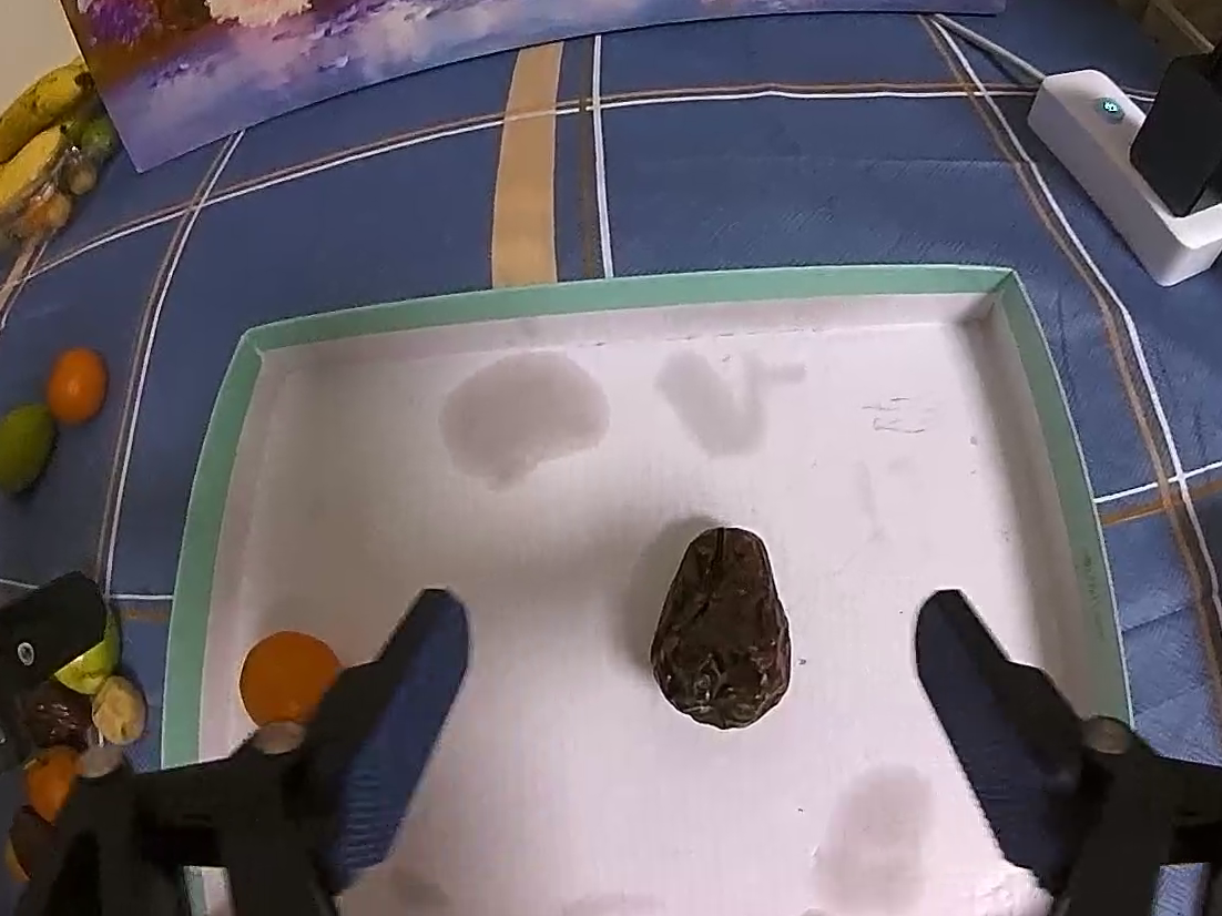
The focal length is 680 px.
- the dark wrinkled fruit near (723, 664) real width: 34 mm
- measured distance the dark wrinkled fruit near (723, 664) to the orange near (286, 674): 129 mm
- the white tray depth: 165 mm
